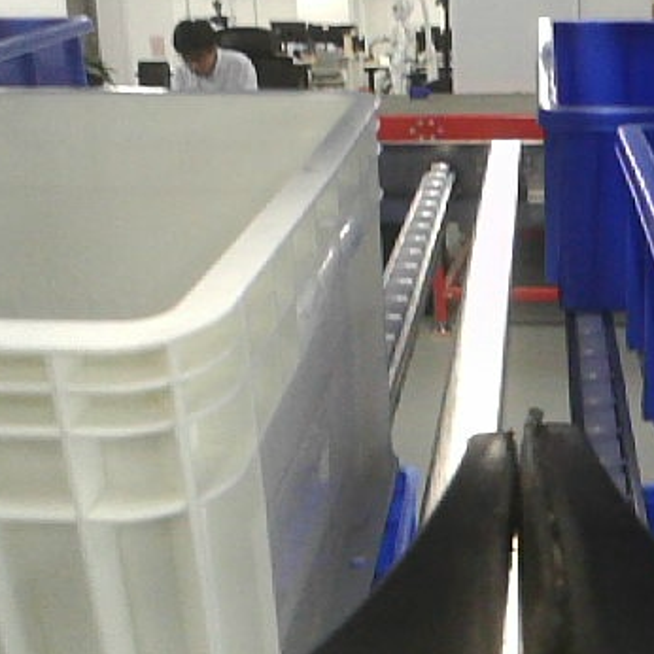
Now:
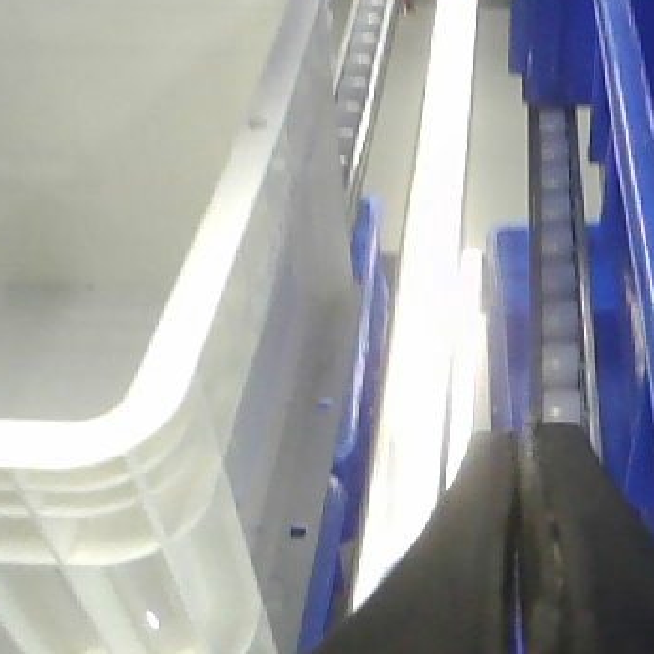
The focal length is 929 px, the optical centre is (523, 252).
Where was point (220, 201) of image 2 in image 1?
[272, 209]
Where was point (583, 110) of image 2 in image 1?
[619, 316]
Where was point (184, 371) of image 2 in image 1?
[228, 297]
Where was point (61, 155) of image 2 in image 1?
[113, 290]
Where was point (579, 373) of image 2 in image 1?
hidden
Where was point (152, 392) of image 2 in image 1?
[195, 308]
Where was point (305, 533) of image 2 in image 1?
out of view
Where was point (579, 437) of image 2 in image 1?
on the gripper
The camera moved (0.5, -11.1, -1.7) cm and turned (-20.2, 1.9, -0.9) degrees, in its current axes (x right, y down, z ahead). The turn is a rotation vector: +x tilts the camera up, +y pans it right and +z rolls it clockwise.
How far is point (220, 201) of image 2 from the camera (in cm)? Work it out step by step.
Same point in image 1: (272, 209)
Lens distortion: small
With the camera's turn undone = (272, 209) rotated by (20.2, -1.9, 0.9) degrees = (219, -147)
Shift in y = -147 − 201 = -348 px
Pixels from centre = -147 − 252 = -399 px
Depth = (focal length × move down − pixels from centre × move ahead) / shift = (929 × (-11.1) − (-399) × (-1.7)) / (-348) = (-10311.9 − 678.3) / (-348) = -10990.2 / (-348) = 31.6 cm
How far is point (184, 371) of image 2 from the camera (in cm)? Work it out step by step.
Same point in image 1: (228, 297)
Lens distortion: small
With the camera's turn undone = (228, 297) rotated by (20.2, -1.9, 0.9) degrees = (180, -46)
Shift in y = -46 − 371 = -417 px
Pixels from centre = -46 − 252 = -298 px
Depth = (focal length × move down − pixels from centre × move ahead) / shift = (929 × (-11.1) − (-298) × (-1.7)) / (-417) = (-10311.9 − 506.6) / (-417) = -10818.5 / (-417) = 25.9 cm
